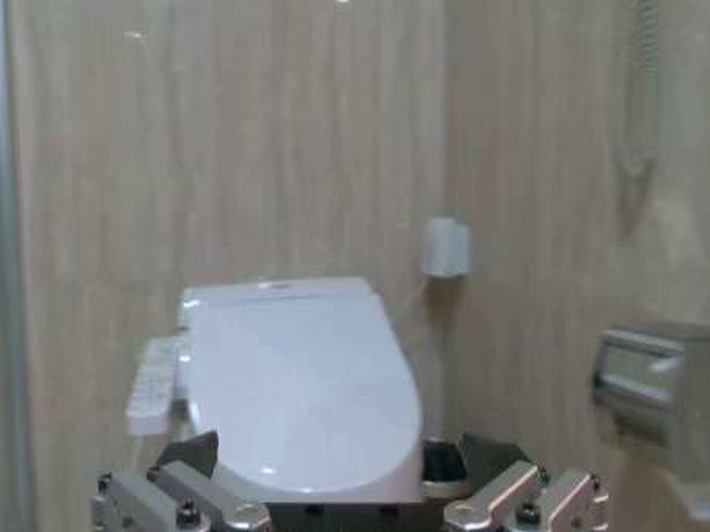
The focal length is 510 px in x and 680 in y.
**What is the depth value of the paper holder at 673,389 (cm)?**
I'd estimate 59.5 centimetres.

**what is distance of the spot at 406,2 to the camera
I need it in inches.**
52.8 inches or so.

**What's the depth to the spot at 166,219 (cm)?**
Roughly 118.5 centimetres from the viewpoint.

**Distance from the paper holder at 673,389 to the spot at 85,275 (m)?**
Somewhere around 1.132 metres.

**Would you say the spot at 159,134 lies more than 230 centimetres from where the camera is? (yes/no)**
No.

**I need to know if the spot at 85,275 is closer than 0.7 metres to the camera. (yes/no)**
No.

